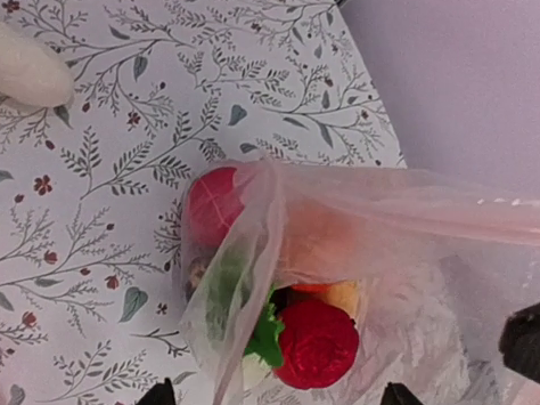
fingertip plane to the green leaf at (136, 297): 183 mm.
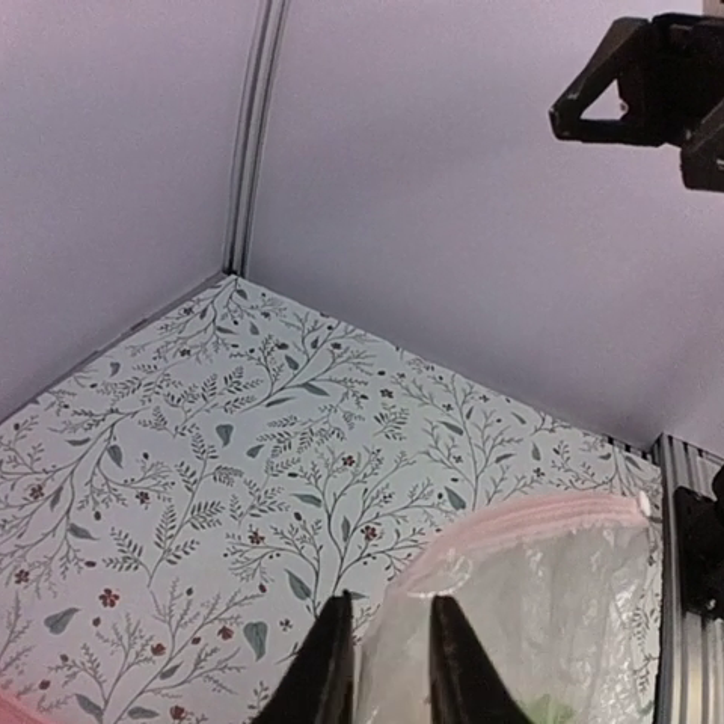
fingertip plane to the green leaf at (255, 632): 166 mm.
